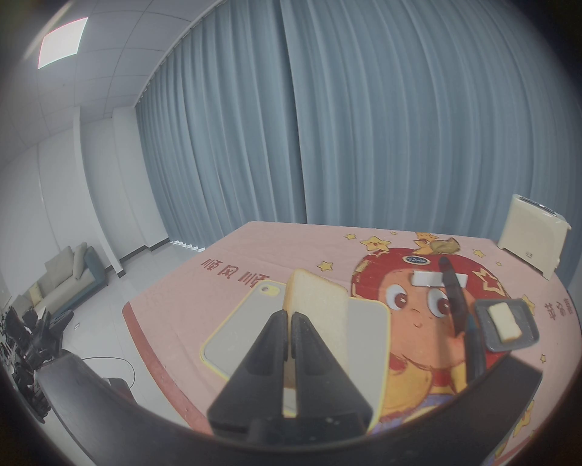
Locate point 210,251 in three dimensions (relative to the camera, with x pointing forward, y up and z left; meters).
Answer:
(0.494, -0.061, 0.273)

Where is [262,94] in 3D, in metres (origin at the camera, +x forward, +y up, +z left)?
(0.853, 0.953, 0.197)

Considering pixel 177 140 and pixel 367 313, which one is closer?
pixel 367 313

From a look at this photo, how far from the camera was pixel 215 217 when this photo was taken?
5.531 feet

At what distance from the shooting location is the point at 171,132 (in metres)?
1.434

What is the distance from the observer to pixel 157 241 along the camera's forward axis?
258.5 cm

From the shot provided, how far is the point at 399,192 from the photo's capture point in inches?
30.93

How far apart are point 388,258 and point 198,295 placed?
1.461ft

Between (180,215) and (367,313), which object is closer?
(367,313)

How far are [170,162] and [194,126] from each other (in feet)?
2.517

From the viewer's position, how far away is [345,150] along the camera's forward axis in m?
0.840

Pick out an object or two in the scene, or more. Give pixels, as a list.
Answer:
- grey tray (522, 315)
- dark knife (456, 292)

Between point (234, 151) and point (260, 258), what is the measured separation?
1.174 meters

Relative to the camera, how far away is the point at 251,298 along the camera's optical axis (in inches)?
11.20

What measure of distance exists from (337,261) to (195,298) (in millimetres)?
333

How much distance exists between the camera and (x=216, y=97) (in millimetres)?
998

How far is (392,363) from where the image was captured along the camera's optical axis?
0.143 meters

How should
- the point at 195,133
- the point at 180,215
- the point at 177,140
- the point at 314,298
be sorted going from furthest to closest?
the point at 180,215
the point at 177,140
the point at 195,133
the point at 314,298
